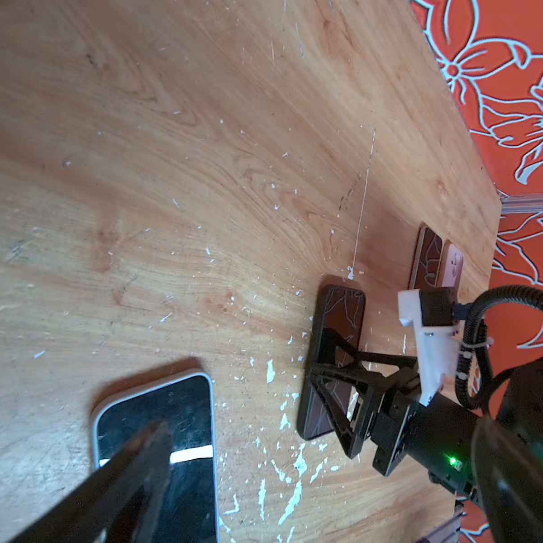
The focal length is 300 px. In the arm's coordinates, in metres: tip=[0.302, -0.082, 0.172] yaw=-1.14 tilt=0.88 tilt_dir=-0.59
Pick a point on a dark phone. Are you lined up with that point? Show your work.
Dark phone: at (339, 313)
Where the gripper would land if lowered vertically: (142, 333)
Error right in the picture ≈ 0.193 m
Error up in the picture ≈ -0.016 m (measured parallel to the ground, though from here the point appears above the landing spot)
Picture right, in the arm's axes = (cos(yaw), sin(yaw)) = (cos(-1.14), sin(-1.14)) = (0.418, -0.909)
Picture up, in the arm's axes = (-sin(yaw), cos(yaw)) = (0.909, 0.418)
Move = error right × picture right + error up × picture up = 0.193 × (0.418, -0.909) + (-0.016) × (0.909, 0.418) = (0.066, -0.182) m
Goal = tip + move = (0.302, -0.082) + (0.066, -0.182) = (0.368, -0.264) m
Distance to move = √(0.066² + (-0.182)²) = 0.194 m
Lined up (within 0.02 m)? 0.194 ≥ 0.02, so no
